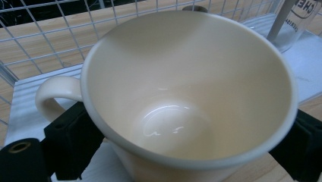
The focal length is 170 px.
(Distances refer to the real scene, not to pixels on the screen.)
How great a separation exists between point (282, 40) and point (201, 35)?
0.150 m

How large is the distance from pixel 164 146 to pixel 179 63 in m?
0.058

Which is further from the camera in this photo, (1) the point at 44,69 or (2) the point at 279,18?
(1) the point at 44,69

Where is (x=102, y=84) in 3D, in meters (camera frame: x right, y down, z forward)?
(-0.029, -0.003, 0.081)

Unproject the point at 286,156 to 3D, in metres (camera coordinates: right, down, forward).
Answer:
(0.052, 0.027, 0.068)

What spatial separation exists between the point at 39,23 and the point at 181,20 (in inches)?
12.24

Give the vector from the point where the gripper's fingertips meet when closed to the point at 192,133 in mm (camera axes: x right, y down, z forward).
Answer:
(13, 23, 6)

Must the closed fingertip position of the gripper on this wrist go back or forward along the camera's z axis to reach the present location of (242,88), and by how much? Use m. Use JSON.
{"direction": "back", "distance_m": 0.017}

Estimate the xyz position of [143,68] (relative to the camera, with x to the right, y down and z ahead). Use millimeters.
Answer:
(-12, -15, 108)

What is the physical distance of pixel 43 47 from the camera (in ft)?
0.818

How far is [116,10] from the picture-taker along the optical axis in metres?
0.318

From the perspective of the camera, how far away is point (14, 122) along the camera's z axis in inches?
6.08

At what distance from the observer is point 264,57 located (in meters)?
0.084

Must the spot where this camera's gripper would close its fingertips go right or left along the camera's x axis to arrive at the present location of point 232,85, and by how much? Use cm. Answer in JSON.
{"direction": "right", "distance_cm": 3.5}

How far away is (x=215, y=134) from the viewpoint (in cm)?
11.3

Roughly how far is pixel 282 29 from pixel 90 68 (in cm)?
21.1

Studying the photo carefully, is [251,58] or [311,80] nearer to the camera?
[251,58]

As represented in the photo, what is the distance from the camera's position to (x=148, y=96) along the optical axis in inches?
4.97

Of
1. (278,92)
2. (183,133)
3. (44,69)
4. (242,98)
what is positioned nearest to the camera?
(278,92)

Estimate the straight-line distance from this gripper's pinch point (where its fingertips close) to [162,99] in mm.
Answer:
22

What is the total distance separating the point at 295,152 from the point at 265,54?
4.7 centimetres

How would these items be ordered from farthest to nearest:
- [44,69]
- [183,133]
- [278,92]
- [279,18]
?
[44,69], [279,18], [183,133], [278,92]

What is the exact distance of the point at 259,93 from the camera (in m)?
0.085

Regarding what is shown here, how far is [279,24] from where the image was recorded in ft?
0.602

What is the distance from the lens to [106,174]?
126mm

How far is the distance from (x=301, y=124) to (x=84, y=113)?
0.088m

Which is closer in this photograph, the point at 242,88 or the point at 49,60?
the point at 242,88
